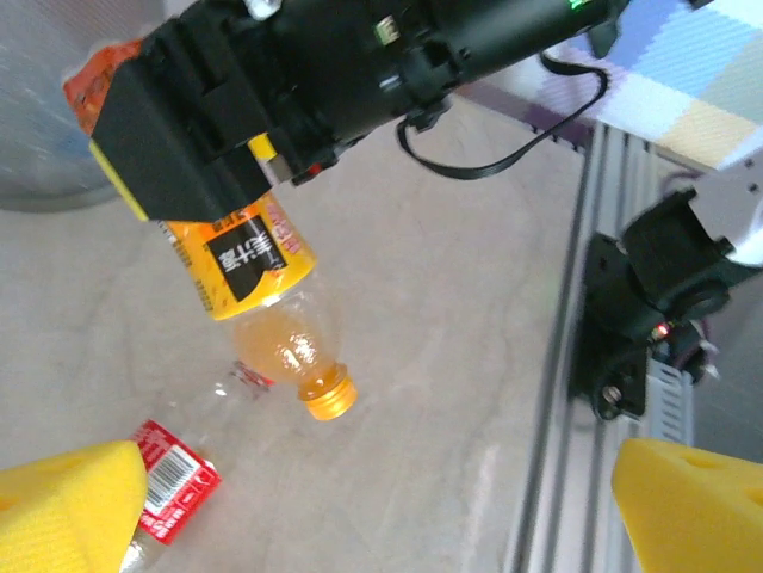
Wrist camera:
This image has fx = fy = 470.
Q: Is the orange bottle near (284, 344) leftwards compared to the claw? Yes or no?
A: yes
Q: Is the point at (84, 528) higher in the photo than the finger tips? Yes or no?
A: No.
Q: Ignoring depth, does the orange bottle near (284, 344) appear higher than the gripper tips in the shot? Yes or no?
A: Yes.
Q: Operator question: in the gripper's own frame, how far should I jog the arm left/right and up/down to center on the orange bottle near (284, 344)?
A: Go 4.5 cm to the left and 5.5 cm down.
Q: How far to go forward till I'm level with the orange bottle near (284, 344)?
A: Estimated 13.0 cm.
